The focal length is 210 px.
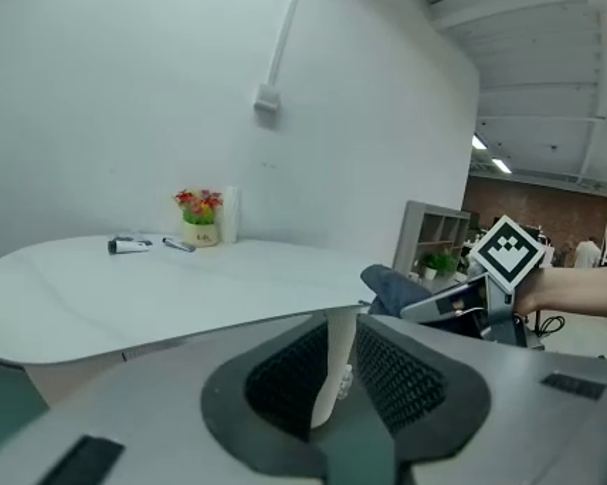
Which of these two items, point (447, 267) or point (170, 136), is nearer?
point (170, 136)

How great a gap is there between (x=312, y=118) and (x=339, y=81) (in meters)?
0.249

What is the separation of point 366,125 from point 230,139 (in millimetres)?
694

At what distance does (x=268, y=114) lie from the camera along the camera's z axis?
2.564 feet

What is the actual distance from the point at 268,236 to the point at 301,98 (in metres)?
0.630

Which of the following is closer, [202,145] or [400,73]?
[202,145]

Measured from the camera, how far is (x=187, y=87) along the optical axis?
62.7cm

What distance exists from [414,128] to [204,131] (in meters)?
1.218

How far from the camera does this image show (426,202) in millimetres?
1412

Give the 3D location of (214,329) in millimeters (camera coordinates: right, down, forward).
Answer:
(-169, 167, 397)

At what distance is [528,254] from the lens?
0.517 feet

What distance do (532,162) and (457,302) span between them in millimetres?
5487

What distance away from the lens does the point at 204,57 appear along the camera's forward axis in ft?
1.976

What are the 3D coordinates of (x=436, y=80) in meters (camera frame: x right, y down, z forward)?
(0.936, -1.170, 1.083)

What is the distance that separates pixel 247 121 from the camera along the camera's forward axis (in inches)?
29.92

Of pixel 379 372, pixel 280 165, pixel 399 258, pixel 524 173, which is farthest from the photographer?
pixel 524 173

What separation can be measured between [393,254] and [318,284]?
973 millimetres

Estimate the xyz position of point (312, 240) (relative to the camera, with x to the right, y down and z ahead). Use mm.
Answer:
(45, -10, 1077)

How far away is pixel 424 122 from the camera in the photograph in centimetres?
115.8

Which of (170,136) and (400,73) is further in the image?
(400,73)

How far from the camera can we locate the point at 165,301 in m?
0.438

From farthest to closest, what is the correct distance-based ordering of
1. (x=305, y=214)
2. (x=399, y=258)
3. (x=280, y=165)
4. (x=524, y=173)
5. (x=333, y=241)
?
(x=524, y=173) → (x=399, y=258) → (x=333, y=241) → (x=305, y=214) → (x=280, y=165)

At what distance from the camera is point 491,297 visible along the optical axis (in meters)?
0.183
